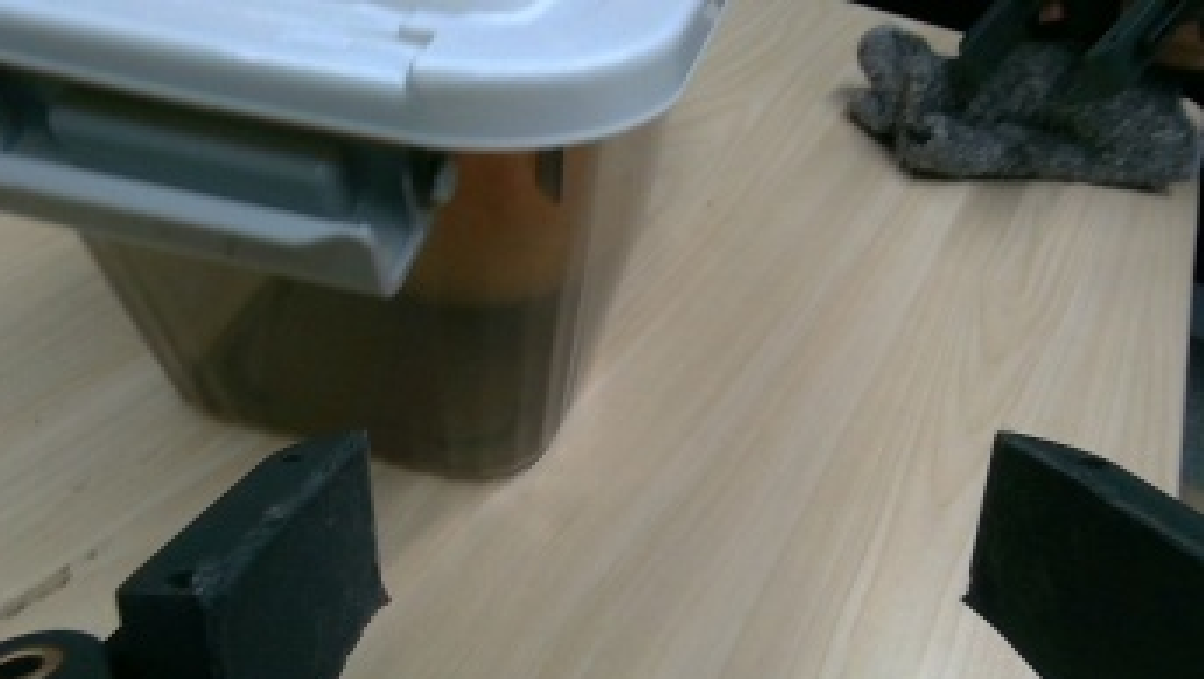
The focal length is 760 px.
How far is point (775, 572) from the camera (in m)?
0.219
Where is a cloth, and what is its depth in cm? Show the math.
Pixel: (1009, 131)
Edge pixels: (857, 94), (1198, 130)
Apparent span = √((1198 - 857)² + (130 - 94)²) = 343 px
Real span ≈ 17.1 cm
Depth = focal length · real span / apparent span = 760 · 17.1 / 343 = 37.9 cm
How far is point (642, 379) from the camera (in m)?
0.268
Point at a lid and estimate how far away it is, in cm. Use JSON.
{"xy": [446, 75], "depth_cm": 11.9}
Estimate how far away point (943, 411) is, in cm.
27.1
